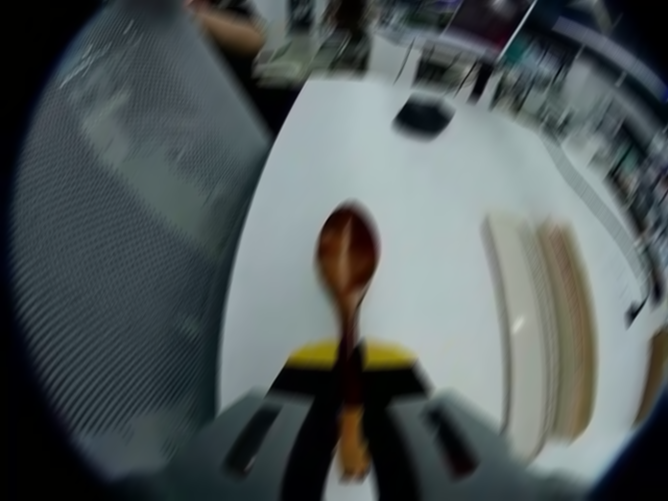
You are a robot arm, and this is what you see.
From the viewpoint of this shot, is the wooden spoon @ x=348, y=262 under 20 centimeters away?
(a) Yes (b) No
a
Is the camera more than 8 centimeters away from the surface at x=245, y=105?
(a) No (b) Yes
b
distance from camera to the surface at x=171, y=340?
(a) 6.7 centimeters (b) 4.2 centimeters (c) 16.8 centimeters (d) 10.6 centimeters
d
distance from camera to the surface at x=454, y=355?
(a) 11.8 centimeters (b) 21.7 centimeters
a
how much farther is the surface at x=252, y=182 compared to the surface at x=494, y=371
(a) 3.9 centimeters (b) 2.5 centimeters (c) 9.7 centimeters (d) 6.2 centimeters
c
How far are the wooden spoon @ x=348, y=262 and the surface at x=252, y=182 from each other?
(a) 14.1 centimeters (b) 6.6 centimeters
a
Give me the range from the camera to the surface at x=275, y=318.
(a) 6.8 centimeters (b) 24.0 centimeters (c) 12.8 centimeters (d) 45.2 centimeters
c
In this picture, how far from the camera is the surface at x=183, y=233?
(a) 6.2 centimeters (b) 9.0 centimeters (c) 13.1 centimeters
c
